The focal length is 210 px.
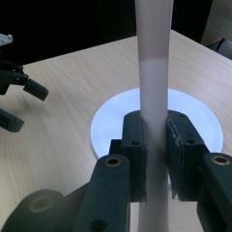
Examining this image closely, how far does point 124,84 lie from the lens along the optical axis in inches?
17.51

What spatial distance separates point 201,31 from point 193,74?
1117 mm

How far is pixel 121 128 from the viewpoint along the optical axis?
338 mm

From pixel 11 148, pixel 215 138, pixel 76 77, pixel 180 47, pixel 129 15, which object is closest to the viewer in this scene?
pixel 215 138

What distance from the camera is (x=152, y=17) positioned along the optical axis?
0.255ft

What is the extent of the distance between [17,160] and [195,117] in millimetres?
286

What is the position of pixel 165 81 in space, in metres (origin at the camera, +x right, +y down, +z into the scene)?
(0.021, -0.015, 0.088)

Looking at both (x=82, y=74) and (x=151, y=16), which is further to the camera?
(x=82, y=74)

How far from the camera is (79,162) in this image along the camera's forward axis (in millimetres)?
311

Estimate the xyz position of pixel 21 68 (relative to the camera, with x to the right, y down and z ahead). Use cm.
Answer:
(-16.5, -8.4, 38.4)

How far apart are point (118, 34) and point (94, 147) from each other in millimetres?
802

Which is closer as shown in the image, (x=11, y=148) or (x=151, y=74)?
(x=151, y=74)

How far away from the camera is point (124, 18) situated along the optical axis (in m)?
0.958

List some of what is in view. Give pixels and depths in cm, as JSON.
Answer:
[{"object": "handle", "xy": [153, 47], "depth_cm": 8.2}]

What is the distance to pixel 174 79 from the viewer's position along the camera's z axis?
1.477 ft

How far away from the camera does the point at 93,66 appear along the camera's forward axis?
0.512 m

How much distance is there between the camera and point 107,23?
0.928m

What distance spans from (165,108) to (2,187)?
281 mm
